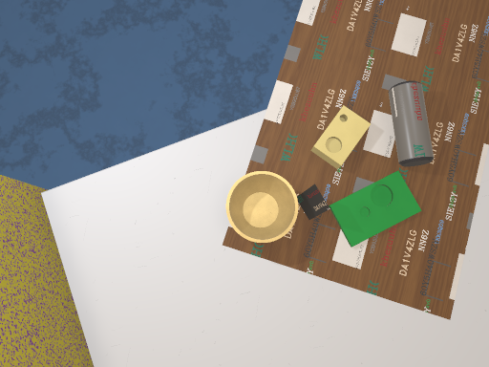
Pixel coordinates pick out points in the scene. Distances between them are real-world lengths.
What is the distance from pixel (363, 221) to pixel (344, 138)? 14.0 cm
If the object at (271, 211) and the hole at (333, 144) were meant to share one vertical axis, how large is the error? 16.0 cm
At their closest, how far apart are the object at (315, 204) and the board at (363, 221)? 1.8 cm
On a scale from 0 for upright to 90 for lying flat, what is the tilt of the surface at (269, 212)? 90 deg
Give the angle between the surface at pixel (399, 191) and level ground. 0 deg
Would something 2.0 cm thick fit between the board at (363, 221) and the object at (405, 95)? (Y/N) N
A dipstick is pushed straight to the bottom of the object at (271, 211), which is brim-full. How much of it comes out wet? 5.0 cm
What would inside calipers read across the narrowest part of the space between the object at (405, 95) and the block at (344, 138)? 3.9 cm
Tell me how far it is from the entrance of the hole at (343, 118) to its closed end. 1.5 cm
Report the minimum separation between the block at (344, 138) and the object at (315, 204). 6.2 cm
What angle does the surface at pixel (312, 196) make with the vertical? 17 deg
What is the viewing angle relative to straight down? 10 deg
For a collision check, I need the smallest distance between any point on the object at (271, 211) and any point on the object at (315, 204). 2.1 cm
